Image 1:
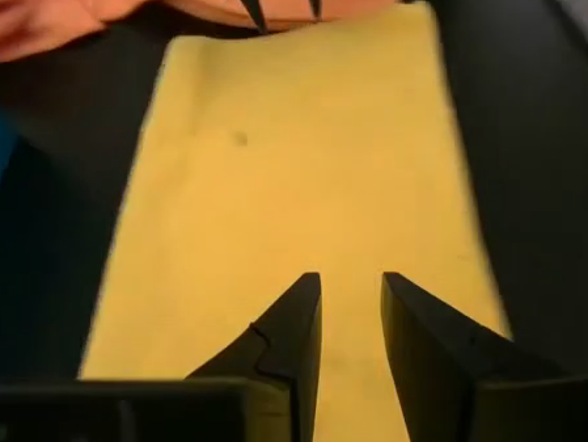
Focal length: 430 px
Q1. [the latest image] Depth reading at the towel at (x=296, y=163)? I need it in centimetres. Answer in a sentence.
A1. From the lens, the towel at (x=296, y=163) is about 27.1 cm away.

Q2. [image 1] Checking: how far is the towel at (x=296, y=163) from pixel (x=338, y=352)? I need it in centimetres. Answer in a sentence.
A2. Pixel (x=338, y=352) lies at a distance from the towel at (x=296, y=163) of about 12.1 cm.

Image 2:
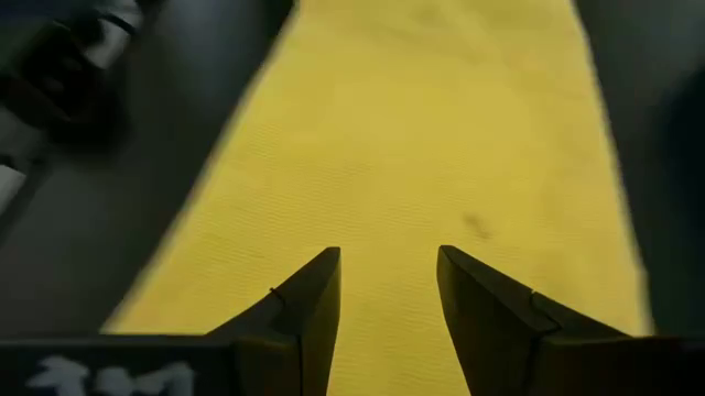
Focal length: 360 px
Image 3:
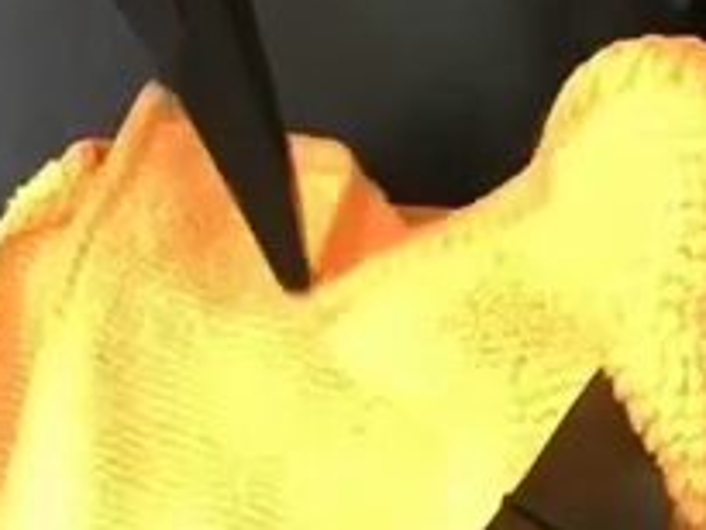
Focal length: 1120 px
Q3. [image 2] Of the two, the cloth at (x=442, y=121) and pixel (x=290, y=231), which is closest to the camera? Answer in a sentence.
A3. Comparing the cloth at (x=442, y=121) with pixel (x=290, y=231), the nearer to the camera is pixel (x=290, y=231).

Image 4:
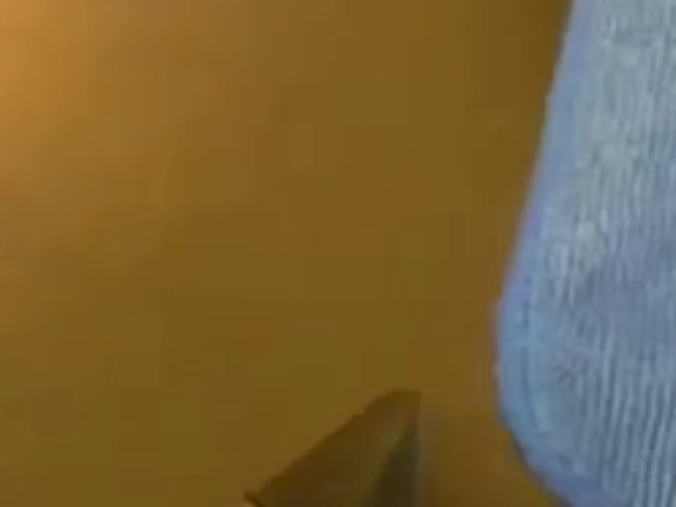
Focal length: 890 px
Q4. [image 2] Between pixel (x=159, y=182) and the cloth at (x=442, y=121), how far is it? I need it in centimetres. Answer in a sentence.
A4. The distance of the cloth at (x=442, y=121) from pixel (x=159, y=182) is about 16.0 cm.

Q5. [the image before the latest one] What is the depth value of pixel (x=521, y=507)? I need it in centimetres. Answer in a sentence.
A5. The image puts pixel (x=521, y=507) at a depth of 7.5 cm.

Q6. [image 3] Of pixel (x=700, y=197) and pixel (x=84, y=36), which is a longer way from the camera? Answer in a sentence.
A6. In terms of distance to the camera, between pixel (x=700, y=197) and pixel (x=84, y=36) the larger belongs to pixel (x=84, y=36).

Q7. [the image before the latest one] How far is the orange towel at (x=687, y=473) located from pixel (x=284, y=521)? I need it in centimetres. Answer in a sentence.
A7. Between the orange towel at (x=687, y=473) and pixel (x=284, y=521), the distance is 10.5 cm.

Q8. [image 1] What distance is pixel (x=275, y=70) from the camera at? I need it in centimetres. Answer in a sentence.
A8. The distance between the lens and pixel (x=275, y=70) is 31.7 cm.

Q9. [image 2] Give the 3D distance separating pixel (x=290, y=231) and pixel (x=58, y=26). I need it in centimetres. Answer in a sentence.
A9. The segment joining pixel (x=290, y=231) and pixel (x=58, y=26) has a length of 17.0 cm.

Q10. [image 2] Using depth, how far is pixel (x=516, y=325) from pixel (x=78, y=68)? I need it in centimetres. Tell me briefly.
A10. Straight-line distance, pixel (x=516, y=325) to pixel (x=78, y=68): 25.4 cm.

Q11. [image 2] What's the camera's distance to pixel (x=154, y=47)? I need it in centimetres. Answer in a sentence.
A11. The estimated depth of pixel (x=154, y=47) from the camera is 25.0 cm.

